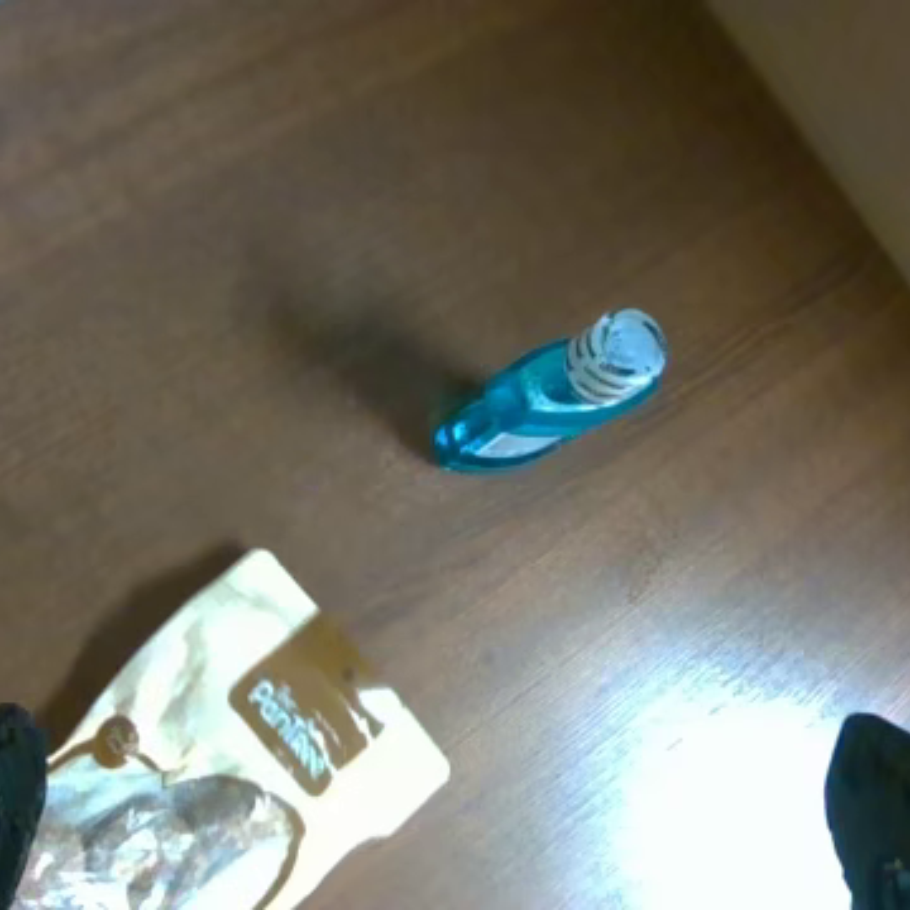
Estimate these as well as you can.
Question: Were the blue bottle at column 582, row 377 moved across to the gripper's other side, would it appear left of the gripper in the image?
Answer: Yes

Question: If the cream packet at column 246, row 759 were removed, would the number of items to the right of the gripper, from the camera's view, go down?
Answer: No

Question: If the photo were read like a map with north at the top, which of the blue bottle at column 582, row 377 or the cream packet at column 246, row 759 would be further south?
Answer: The cream packet

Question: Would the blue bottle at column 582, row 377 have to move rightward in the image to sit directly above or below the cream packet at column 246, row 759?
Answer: No

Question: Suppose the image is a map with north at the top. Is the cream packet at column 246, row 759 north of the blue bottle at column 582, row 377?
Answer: No

